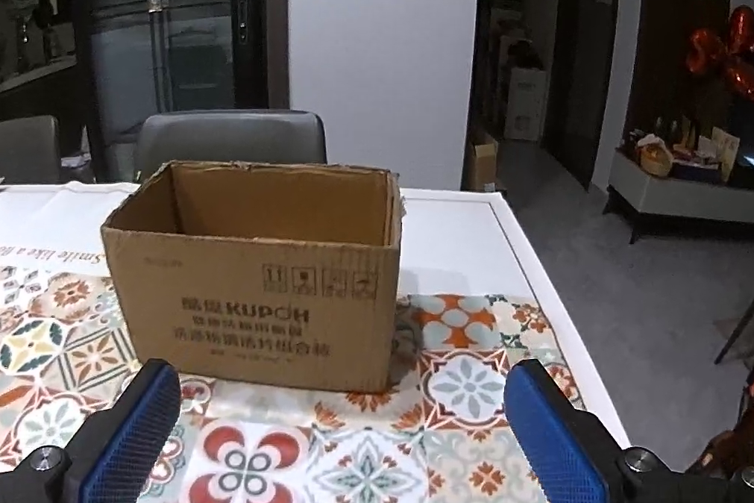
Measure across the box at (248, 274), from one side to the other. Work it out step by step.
Actual size ≈ 20.6 cm
Edge pixels: (242, 380), (255, 164)
Size in the image = √((255 - 242)² + (380 - 164)²) = 216 px
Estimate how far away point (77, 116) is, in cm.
244.6
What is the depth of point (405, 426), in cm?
35.3
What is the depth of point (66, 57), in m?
2.63
